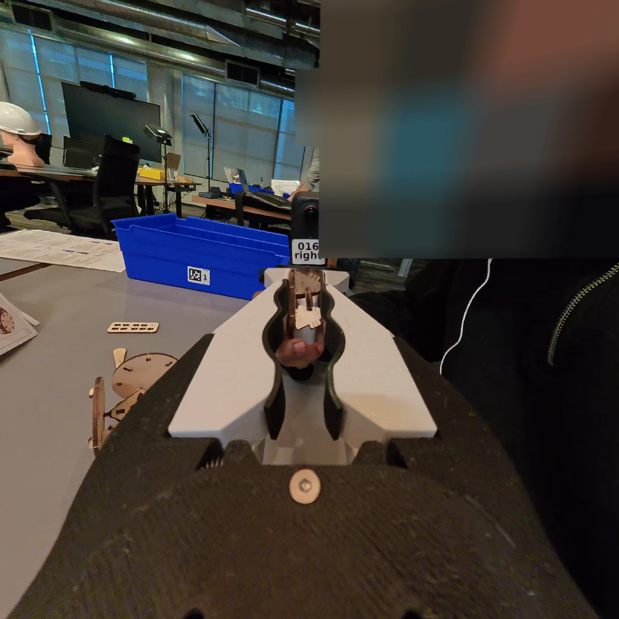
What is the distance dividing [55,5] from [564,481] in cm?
690.9

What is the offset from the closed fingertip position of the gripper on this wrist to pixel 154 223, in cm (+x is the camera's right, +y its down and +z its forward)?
(-32.8, -16.8, 39.9)

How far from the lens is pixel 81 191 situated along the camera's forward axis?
206.7 centimetres

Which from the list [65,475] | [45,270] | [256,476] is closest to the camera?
[256,476]

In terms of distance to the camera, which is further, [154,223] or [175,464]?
[154,223]

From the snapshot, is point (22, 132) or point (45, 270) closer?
point (45, 270)

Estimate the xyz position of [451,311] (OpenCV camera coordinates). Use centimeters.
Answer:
(17.0, 0.3, 31.2)

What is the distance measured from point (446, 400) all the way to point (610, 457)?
0.591 feet

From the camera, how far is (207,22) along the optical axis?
3.77 metres

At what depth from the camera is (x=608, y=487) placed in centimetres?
15.7

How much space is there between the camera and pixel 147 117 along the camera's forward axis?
4803 millimetres

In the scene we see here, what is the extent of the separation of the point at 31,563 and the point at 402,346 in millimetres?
223

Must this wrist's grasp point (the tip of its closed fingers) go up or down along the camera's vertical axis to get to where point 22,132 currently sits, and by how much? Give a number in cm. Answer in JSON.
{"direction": "up", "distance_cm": 126.9}

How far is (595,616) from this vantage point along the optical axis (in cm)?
4.0

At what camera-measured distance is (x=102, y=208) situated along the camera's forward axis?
5.891ft

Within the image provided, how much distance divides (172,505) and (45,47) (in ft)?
28.39

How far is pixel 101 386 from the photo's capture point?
184 millimetres

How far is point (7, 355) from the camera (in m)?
0.26

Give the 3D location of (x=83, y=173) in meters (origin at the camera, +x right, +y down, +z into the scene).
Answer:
(-1.984, -1.193, 2.275)

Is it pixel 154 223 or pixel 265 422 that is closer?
pixel 265 422

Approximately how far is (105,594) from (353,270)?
2.31 metres

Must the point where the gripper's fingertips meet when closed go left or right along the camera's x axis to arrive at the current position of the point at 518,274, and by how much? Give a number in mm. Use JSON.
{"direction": "right", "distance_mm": 193}

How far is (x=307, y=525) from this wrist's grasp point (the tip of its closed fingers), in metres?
0.12

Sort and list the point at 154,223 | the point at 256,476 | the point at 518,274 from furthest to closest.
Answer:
the point at 154,223 > the point at 518,274 > the point at 256,476

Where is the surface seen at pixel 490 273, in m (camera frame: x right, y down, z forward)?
(0.184, -0.037, 0.264)

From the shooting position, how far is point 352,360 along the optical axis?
8.4 centimetres

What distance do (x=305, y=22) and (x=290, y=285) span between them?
503.5 centimetres
